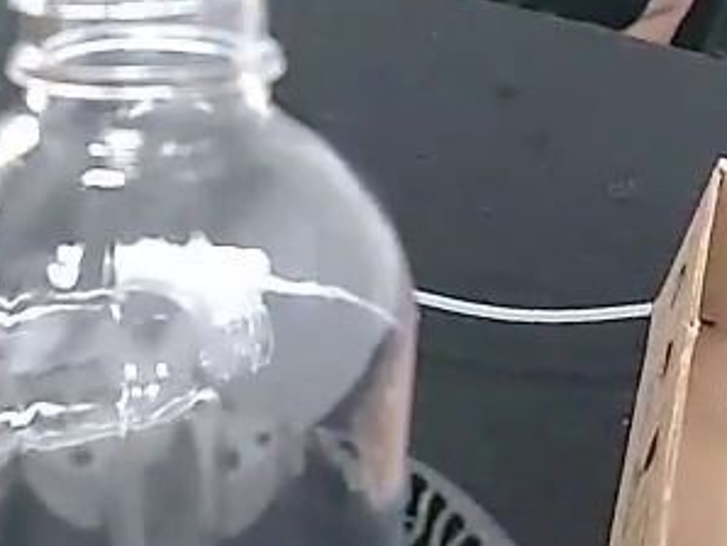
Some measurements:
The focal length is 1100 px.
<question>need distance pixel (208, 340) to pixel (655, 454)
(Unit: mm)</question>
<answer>139</answer>
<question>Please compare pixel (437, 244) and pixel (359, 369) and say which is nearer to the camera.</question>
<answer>pixel (359, 369)</answer>
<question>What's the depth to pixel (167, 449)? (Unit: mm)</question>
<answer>116</answer>
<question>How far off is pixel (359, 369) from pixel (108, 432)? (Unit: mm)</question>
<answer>28</answer>
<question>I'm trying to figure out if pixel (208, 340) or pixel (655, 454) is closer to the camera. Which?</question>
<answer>pixel (208, 340)</answer>
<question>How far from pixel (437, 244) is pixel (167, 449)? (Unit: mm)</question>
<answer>200</answer>
